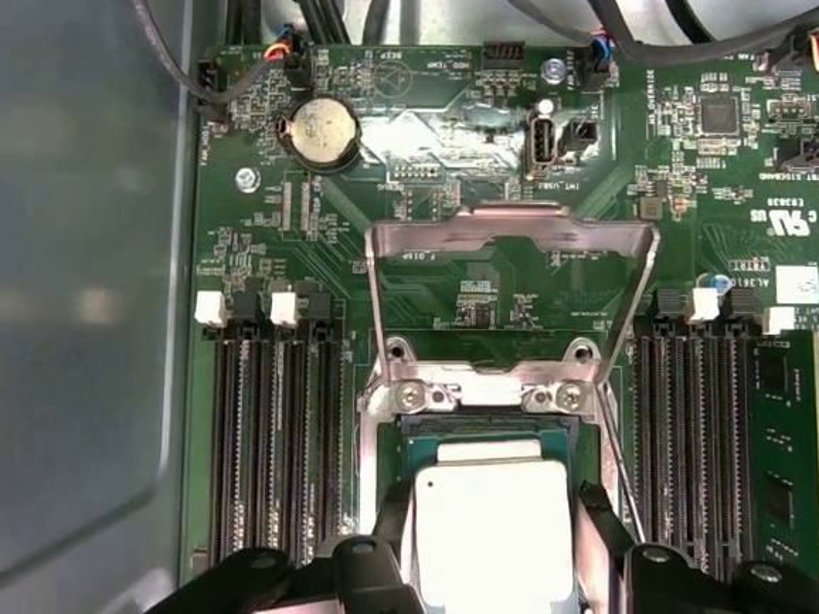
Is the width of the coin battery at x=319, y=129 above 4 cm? no
